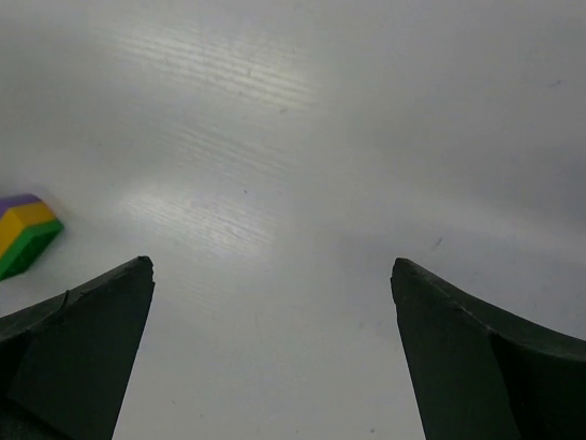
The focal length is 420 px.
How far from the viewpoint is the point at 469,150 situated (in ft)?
0.856

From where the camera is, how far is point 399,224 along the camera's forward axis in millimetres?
280

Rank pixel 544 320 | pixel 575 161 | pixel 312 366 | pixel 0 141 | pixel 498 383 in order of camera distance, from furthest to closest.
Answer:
pixel 0 141 → pixel 312 366 → pixel 544 320 → pixel 575 161 → pixel 498 383

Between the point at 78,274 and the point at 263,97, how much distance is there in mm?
213

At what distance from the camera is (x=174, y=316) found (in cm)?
33.4

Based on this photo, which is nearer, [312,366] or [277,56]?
[277,56]

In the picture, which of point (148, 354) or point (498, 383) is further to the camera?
point (148, 354)

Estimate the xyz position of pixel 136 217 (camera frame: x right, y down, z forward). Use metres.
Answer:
(-0.121, -0.002, 0.323)

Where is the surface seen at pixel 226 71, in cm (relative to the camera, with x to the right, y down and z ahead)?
(-4.5, -10.1, 28.4)

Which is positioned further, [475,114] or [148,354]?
[148,354]

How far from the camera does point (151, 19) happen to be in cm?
28.8

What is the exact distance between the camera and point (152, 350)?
0.346 meters

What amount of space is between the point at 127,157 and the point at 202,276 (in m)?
0.106

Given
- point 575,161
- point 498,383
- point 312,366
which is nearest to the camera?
point 498,383

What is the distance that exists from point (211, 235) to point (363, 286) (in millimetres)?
115

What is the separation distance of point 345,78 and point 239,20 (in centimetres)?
8.0

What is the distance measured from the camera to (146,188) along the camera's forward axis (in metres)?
0.316

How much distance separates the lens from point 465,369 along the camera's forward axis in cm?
8.8

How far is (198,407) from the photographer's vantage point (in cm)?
34.8

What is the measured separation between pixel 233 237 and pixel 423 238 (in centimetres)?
13.3

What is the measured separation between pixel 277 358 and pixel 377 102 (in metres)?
0.199

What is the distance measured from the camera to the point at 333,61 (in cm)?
26.8

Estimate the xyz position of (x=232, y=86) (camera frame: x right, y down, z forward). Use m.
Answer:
(-0.041, -0.091, 0.285)
